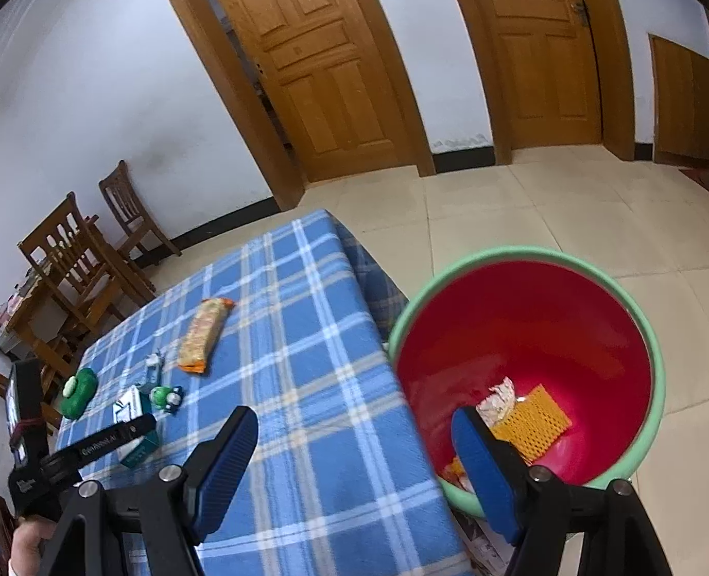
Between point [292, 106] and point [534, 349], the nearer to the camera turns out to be point [534, 349].
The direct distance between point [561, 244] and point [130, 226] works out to 286.7 centimetres.
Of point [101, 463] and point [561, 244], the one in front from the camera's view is point [101, 463].
